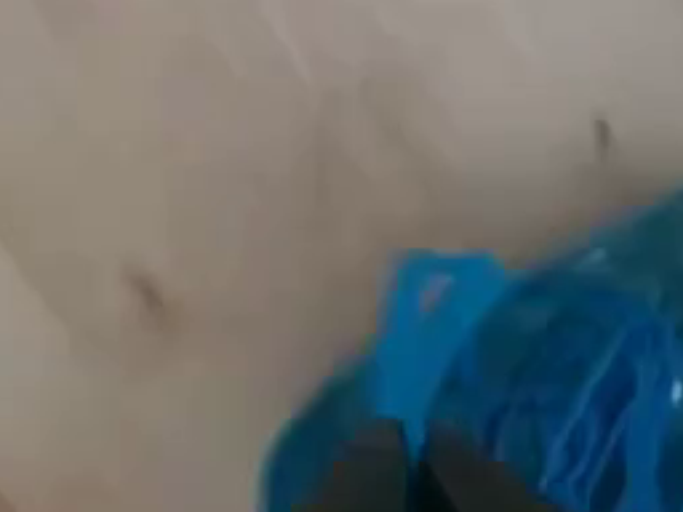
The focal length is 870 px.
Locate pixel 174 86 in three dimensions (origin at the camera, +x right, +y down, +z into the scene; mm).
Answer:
(-44, -45, 232)

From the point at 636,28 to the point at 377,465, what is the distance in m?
0.177

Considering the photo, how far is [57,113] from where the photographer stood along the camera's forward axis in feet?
0.766

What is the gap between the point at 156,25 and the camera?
0.754 feet

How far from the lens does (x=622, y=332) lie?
0.225m

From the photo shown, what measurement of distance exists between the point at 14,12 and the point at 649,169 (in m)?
0.173

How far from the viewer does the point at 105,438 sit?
0.246m

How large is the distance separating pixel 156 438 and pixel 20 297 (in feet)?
0.181

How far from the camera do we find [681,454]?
0.743 feet

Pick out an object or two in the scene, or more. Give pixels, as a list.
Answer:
- blue rubber band [420,342]

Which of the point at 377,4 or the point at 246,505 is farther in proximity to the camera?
the point at 246,505

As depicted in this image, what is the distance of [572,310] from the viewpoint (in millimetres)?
227

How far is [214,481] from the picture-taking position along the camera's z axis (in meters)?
0.248

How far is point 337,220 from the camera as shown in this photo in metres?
0.237

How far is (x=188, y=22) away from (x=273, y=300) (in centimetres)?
7.7

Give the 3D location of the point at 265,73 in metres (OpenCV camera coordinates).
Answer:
(-0.020, -0.048, 0.231)
